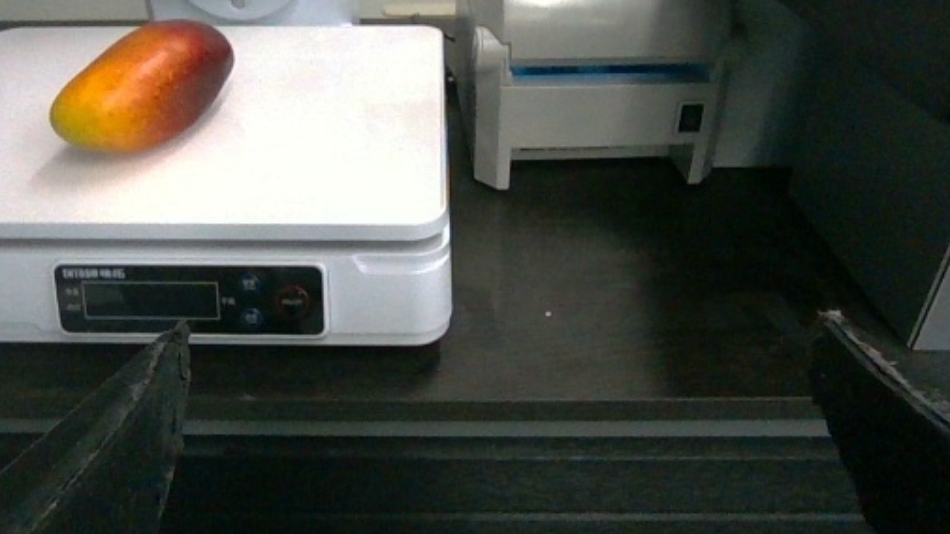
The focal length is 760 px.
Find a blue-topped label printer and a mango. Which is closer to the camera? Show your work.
Blue-topped label printer: at (591, 12), depth ≈ 50.2 cm
Mango: at (149, 87), depth ≈ 40.0 cm
Compare the depths: 40.0 < 50.2
Closer: mango
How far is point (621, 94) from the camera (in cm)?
51.1
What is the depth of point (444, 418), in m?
0.38
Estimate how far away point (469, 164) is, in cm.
56.1
